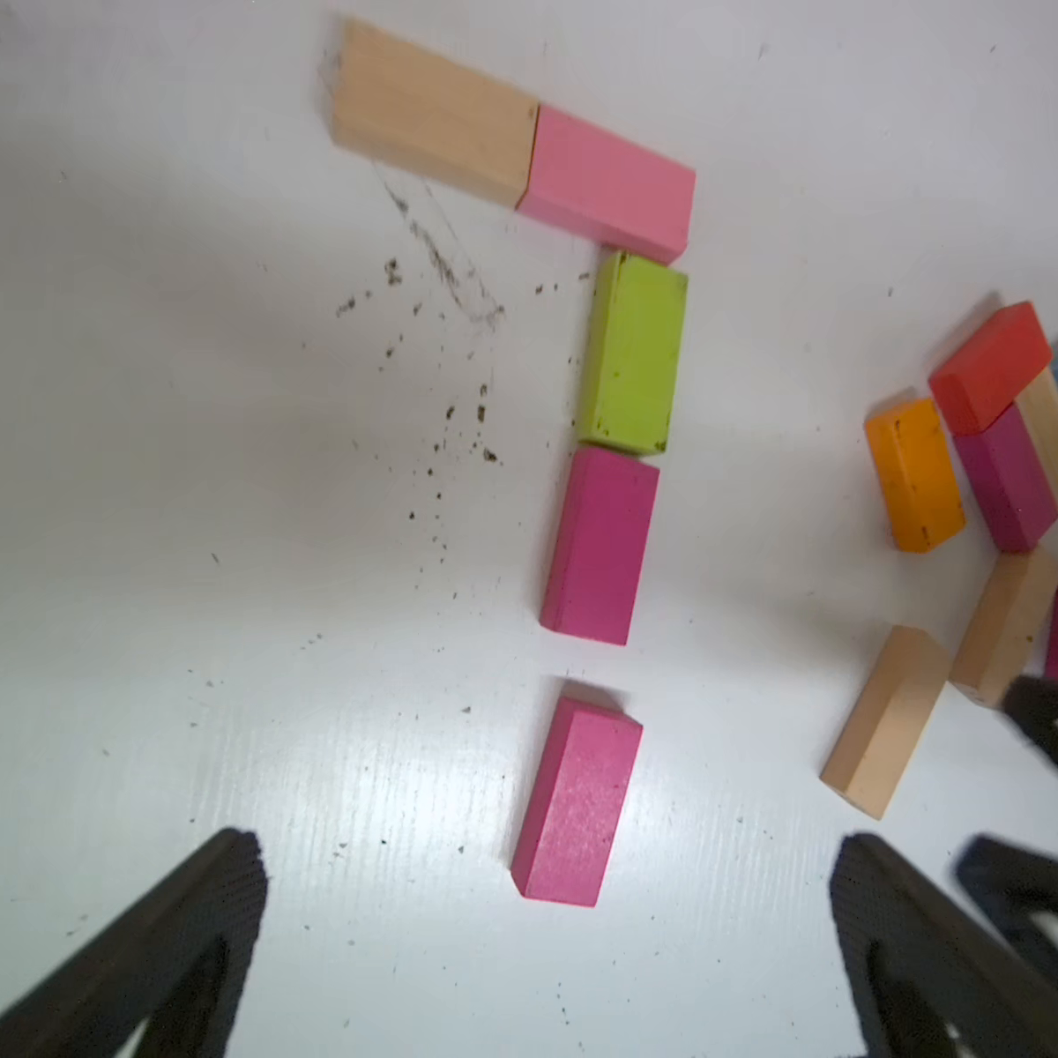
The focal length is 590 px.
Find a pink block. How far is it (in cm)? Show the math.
Location: (609, 183)
Edges: (532, 158), (690, 218)
Span in the image = √((690 − 532)² + (218 − 158)²) = 169 px
Actual span ≈ 5.8 cm
Depth = focal length × actual span ÷ span in the image = 590 × 5.8 ÷ 169 = 20.2 cm
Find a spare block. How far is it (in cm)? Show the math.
Location: (991, 367)
Edges: (964, 340), (1019, 395)
Span in the image = √((1019 − 964)² + (395 − 340)²) = 78 px
Actual span ≈ 3.4 cm
Depth = focal length × actual span ÷ span in the image = 590 × 3.4 ÷ 78 = 25.7 cm
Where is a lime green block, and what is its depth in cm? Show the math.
Location: (631, 353)
Edges: (618, 451), (646, 259)
Span in the image = √((646 − 618)² + (451 − 259)²) = 194 px
Actual span ≈ 6.3 cm
Depth = focal length × actual span ÷ span in the image = 590 × 6.3 ÷ 194 = 19.2 cm
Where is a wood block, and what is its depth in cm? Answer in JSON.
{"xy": [431, 115], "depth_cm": 17.8}
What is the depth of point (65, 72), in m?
0.158
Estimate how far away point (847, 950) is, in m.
0.091
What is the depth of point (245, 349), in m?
0.174
